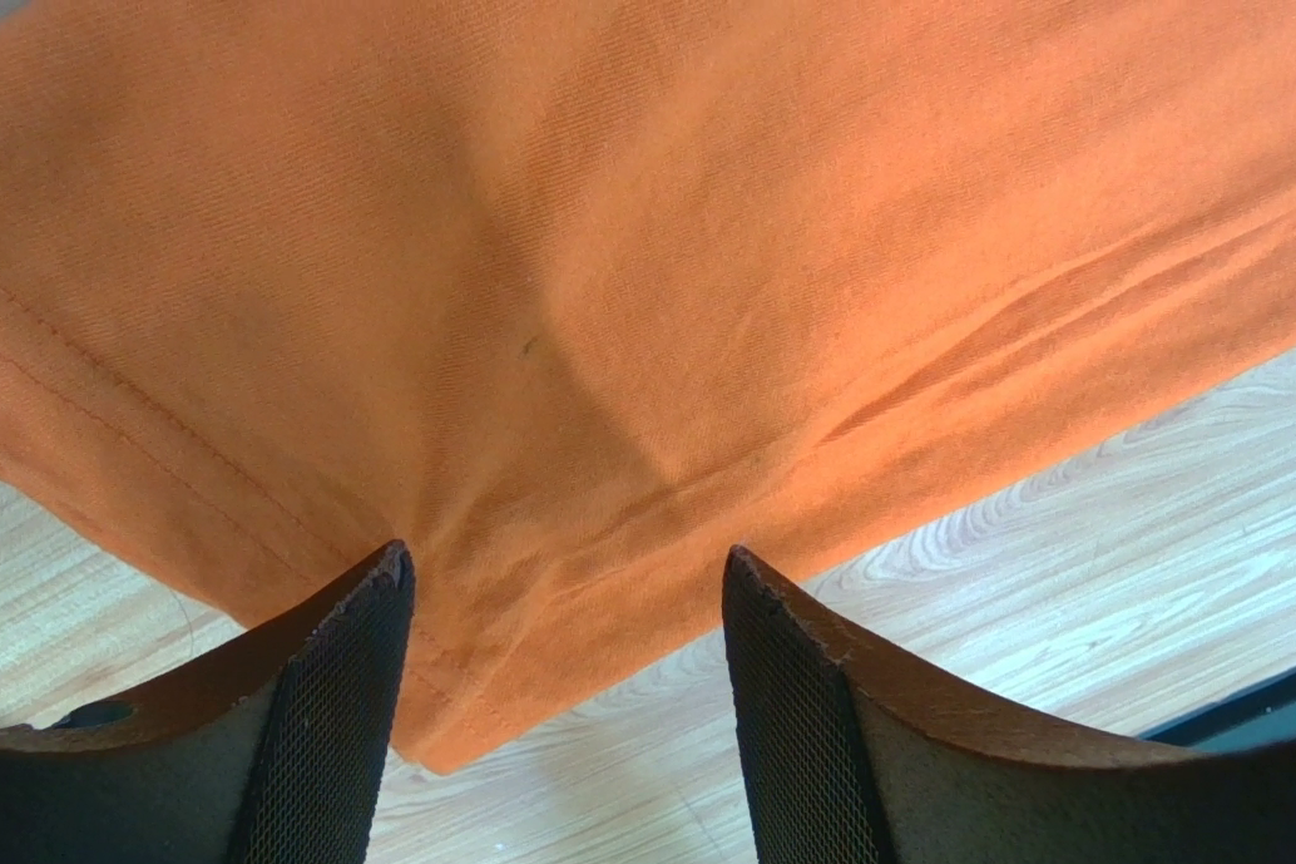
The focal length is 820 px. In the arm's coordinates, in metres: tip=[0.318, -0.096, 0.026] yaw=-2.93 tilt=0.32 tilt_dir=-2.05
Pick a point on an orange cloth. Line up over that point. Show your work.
Orange cloth: pixel (603, 282)
Going straight down, the gripper lands at: (555, 529)
Error right in the image ~ 0.008 m
Error up in the image ~ 0.050 m
Image right, in the arm's axes = (cos(yaw), sin(yaw)) = (cos(-2.93), sin(-2.93)) = (-0.978, -0.210)
Image up, in the arm's axes = (-sin(yaw), cos(yaw)) = (0.210, -0.978)
Move = error right * image right + error up * image up = 0.008 * (-0.978, -0.210) + 0.050 * (0.210, -0.978) = (0.003, -0.051) m
New position = tip + move = (0.318, -0.096) + (0.003, -0.051) = (0.321, -0.147) m
Length of the move = sqrt(0.003**2 + (-0.051)**2) = 0.051 m
Lined up to begin with (within 0.02 m)? 0.051 >= 0.02, so no
